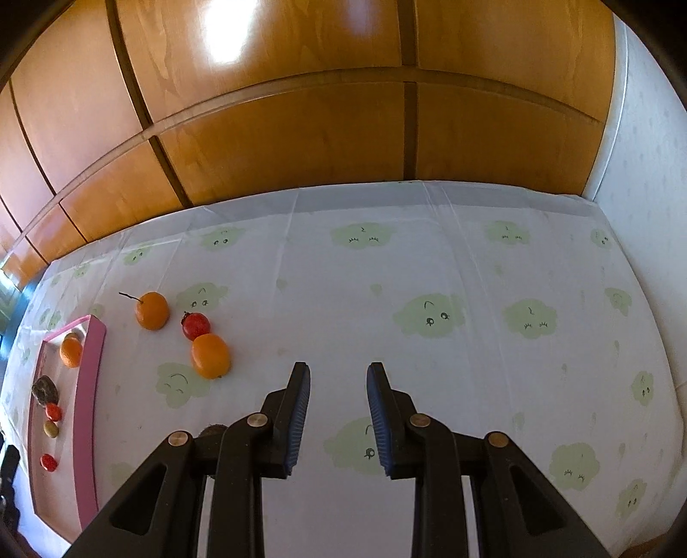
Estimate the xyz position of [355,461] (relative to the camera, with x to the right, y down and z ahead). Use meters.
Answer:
(0.012, 0.113, 0.159)

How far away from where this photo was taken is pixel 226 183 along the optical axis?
36.6cm

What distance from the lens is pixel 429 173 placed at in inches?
13.70

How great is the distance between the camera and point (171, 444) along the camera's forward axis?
58 millimetres

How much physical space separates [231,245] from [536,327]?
34.8cm

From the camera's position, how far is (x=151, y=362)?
21.8 centimetres

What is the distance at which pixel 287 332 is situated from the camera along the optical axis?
0.737ft

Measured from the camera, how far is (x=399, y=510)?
134mm

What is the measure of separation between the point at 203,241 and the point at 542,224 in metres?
0.465

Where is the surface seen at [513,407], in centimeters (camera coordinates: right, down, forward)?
(13.9, 8.6, 16.2)

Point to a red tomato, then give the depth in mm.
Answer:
(196, 325), 218 mm

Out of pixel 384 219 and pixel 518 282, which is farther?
pixel 384 219

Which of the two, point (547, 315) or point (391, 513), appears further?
point (547, 315)

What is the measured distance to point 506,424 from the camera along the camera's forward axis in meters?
0.156

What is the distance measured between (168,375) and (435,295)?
0.870ft

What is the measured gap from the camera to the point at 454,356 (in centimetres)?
19.5

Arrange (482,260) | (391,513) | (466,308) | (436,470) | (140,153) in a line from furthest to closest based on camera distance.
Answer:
(140,153), (482,260), (466,308), (391,513), (436,470)

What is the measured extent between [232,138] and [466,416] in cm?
42.7
